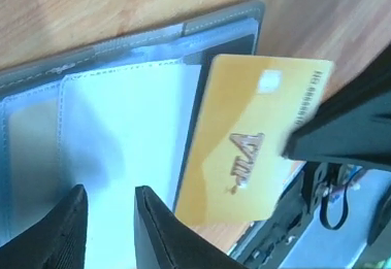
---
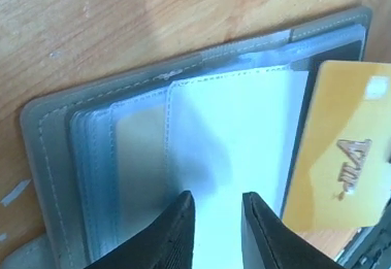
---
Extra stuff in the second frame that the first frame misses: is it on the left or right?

Left

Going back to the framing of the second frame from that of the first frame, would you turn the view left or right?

Left

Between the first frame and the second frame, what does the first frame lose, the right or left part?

Left

